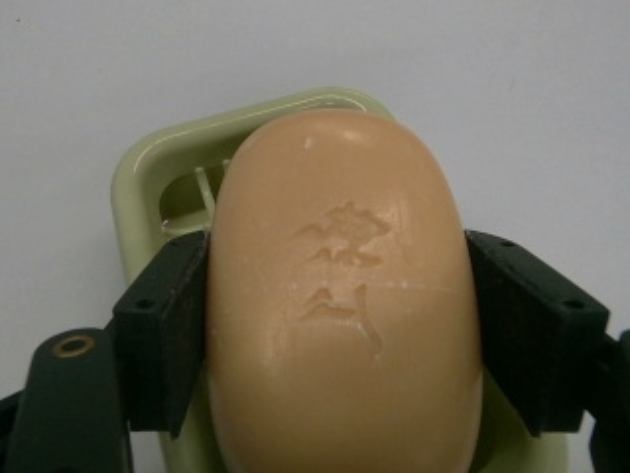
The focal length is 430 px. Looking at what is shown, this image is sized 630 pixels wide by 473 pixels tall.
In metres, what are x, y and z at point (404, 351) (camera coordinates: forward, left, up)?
(0.073, -0.015, -0.019)

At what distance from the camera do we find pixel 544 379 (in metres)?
0.071

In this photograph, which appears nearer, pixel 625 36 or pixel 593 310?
pixel 593 310

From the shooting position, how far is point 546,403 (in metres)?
0.071

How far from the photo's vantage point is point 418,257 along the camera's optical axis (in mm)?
79

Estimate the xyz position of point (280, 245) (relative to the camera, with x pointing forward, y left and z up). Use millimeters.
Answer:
(78, 6, -2)

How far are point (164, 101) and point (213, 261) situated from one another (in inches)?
4.23

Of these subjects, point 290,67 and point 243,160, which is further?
point 290,67

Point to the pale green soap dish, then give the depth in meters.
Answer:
(140,172), 0.116 meters

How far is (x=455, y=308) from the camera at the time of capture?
0.260 feet

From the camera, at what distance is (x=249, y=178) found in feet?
0.283

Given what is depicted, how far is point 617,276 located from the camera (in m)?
0.146

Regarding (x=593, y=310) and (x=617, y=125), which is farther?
(x=617, y=125)

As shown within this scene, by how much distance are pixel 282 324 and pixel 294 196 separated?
24 mm

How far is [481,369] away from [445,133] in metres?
0.107

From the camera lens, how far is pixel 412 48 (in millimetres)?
184

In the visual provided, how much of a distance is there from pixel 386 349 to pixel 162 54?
0.160 meters

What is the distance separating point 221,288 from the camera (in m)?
0.080
